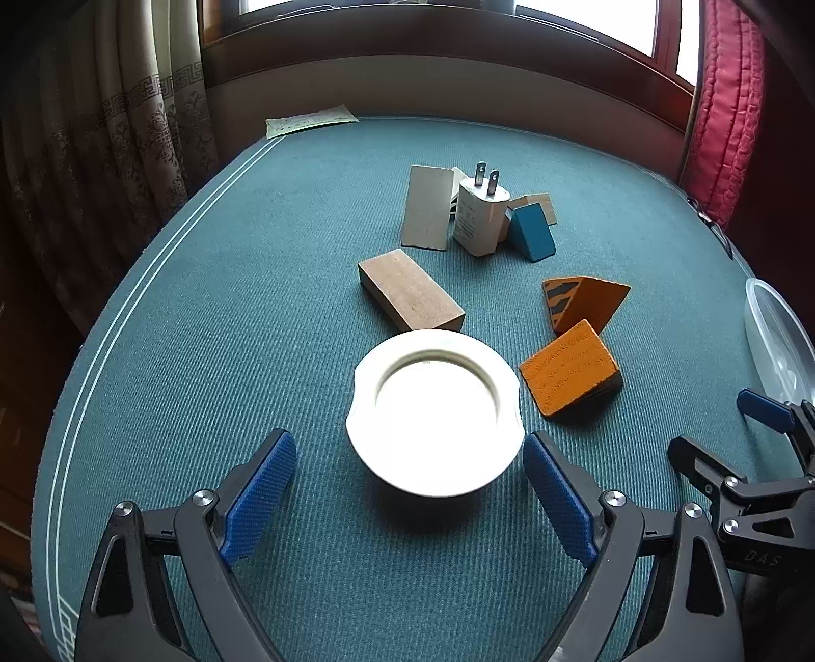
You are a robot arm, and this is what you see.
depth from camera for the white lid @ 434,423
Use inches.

It's about 4.3 in away.

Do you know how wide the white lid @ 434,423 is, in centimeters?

The white lid @ 434,423: about 6.2 cm.

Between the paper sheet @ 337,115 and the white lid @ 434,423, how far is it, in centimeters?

Somewhere around 52.6 cm.

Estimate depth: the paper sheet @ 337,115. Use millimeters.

It's roughly 413 mm from the lens.

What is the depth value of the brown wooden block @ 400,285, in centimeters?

That's 15.8 cm.

